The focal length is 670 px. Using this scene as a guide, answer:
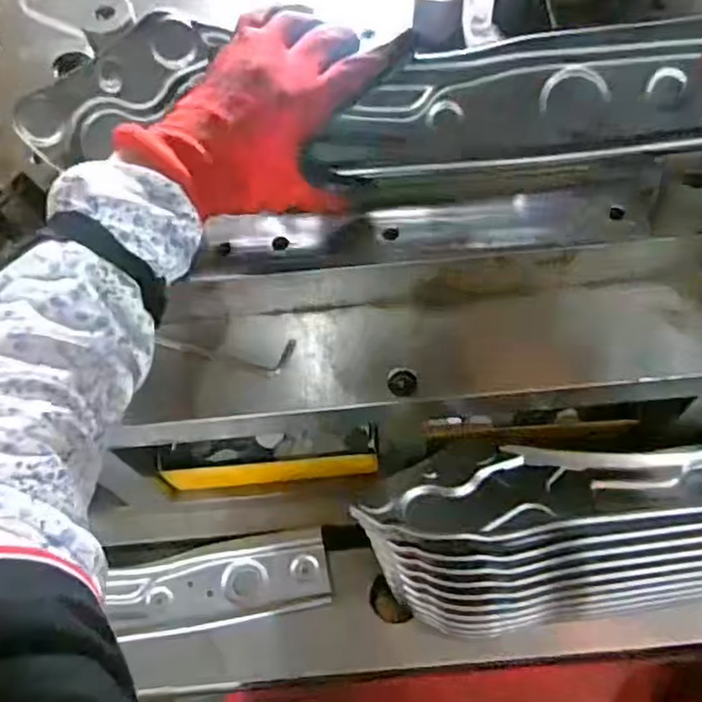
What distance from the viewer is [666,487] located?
540 millimetres

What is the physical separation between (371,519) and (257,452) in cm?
15.8

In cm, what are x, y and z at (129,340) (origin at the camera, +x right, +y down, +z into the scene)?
(-11.1, -0.3, 34.1)

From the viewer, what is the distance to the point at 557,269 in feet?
1.55

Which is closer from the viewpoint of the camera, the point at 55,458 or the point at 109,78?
the point at 55,458

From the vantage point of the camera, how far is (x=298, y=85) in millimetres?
392

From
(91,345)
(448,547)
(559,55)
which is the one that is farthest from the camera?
(448,547)

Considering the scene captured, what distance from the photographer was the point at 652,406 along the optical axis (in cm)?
59.1

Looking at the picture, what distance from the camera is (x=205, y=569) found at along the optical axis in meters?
0.65

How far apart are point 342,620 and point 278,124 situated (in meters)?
0.44

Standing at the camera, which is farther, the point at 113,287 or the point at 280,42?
the point at 280,42

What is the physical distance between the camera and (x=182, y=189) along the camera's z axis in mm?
375

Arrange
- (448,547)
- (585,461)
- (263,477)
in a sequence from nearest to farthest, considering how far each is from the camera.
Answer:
1. (448,547)
2. (585,461)
3. (263,477)

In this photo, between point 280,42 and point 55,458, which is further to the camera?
point 280,42

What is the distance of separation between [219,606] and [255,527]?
0.273 ft

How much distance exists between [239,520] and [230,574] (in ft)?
0.17

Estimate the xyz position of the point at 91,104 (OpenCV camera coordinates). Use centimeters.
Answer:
(-17.1, -15.9, 47.1)

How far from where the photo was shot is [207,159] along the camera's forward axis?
38.5 cm

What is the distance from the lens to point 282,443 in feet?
2.05

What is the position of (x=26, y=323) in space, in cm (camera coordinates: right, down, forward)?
(-14.5, -1.0, 30.8)

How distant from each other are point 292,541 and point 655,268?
413 mm

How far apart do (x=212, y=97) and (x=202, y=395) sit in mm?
286

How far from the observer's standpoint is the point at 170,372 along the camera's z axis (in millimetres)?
612
